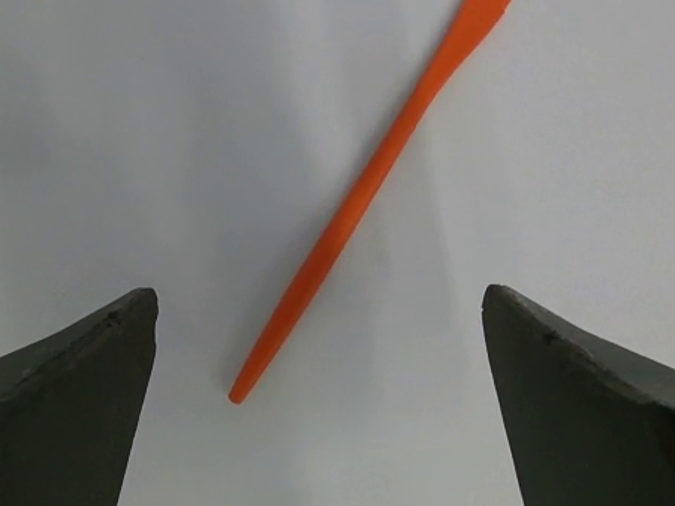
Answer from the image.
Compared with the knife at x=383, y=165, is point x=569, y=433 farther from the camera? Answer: no
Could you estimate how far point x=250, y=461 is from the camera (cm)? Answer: 18.5 cm
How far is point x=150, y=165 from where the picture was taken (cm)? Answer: 18.2 cm
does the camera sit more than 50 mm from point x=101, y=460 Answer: yes
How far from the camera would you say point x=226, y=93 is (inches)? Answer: 7.2 in
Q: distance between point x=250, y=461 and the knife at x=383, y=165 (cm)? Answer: 10.3 cm
